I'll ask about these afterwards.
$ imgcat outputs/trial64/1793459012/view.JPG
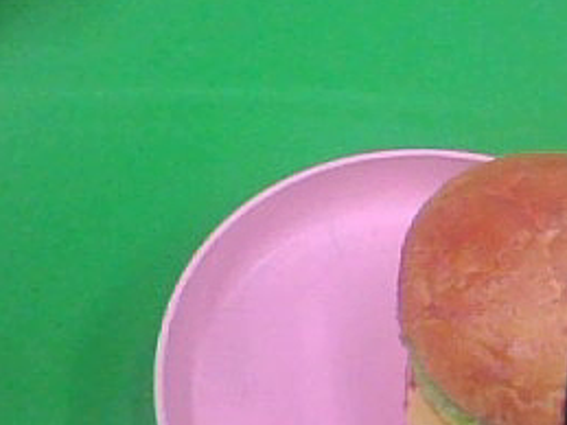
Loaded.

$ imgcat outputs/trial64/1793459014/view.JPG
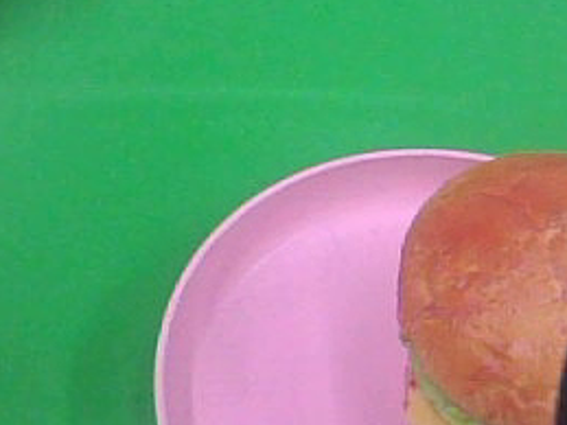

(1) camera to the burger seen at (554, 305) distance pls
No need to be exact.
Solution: 33 centimetres
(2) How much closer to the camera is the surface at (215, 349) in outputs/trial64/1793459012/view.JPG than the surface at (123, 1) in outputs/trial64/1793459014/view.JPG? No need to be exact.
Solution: 16 centimetres
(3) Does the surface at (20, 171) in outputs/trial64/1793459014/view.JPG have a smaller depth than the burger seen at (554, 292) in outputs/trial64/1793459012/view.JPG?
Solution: no
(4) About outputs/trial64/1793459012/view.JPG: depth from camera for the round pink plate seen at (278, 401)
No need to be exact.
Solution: 40 centimetres
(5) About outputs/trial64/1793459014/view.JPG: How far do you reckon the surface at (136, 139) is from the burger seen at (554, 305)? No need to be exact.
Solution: 24 centimetres
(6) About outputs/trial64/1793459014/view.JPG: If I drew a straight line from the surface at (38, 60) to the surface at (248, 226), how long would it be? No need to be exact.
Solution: 17 centimetres
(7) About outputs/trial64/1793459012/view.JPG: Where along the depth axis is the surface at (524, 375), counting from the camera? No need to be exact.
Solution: 33 centimetres
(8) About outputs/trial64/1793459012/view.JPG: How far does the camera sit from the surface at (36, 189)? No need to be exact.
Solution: 48 centimetres
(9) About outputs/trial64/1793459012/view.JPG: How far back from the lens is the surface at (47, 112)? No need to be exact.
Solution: 51 centimetres
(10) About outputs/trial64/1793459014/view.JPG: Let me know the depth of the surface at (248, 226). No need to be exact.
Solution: 43 centimetres
